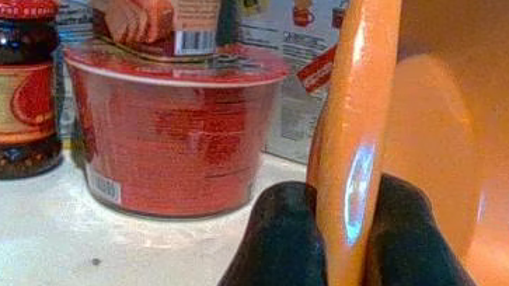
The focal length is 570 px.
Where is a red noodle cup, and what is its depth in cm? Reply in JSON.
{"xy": [175, 132], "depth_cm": 29.7}
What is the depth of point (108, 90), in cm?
28.8
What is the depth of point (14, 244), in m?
0.28
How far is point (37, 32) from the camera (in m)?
0.33
